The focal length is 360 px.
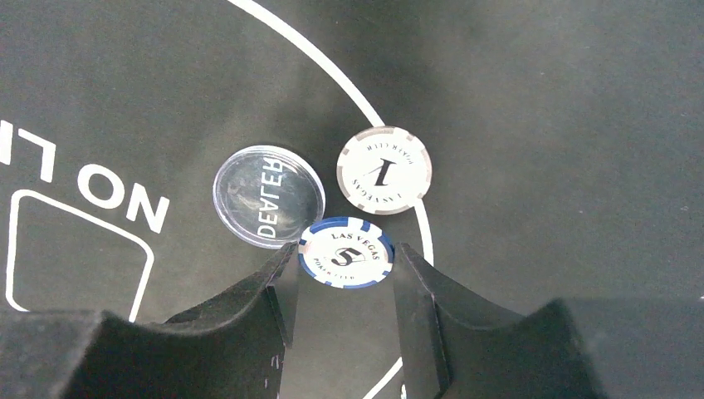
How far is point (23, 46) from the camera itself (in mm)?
139

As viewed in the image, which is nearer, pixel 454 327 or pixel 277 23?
pixel 454 327

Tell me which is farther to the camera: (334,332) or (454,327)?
(334,332)

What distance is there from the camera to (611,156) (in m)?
0.14

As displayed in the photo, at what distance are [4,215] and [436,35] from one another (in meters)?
0.22

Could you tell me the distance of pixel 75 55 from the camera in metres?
0.14

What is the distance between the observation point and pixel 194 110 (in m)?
0.15

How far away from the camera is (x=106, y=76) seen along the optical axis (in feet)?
0.47

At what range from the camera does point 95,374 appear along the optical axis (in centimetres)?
3.5

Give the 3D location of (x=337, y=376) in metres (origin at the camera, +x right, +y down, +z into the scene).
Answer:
(-0.009, 0.107, 0.223)

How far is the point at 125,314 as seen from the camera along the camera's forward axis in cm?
20.9

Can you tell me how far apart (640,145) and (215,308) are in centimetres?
16.4

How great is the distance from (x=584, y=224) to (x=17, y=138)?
256 mm

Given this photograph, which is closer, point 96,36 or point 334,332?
point 96,36

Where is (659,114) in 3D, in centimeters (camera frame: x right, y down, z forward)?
(11.7, -3.4, 13.5)

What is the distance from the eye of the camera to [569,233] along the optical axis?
0.535ft

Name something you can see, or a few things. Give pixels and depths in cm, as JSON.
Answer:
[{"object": "black mat", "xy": [515, 108], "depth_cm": 13.8}]

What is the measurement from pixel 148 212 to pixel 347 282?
4.02 inches
